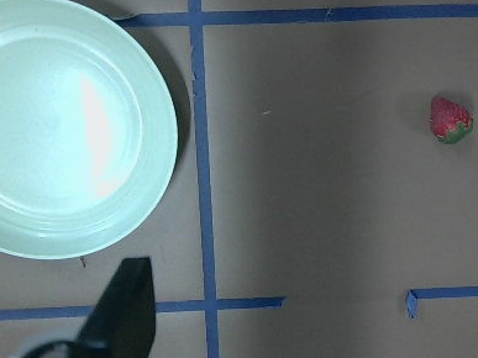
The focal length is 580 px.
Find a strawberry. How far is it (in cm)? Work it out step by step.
Position in the image: (451, 119)
Edges: (442, 142), (455, 103)
Size in pixels = sqrt((455 - 442)**2 + (142 - 103)**2) = 41 px
Real size ~ 3.0 cm
Depth = focal length * real size / size in pixels = 580 * 3.0 / 41 = 42.4 cm
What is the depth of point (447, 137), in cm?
43.1
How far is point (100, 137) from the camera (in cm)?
44.1
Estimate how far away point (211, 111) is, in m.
0.446
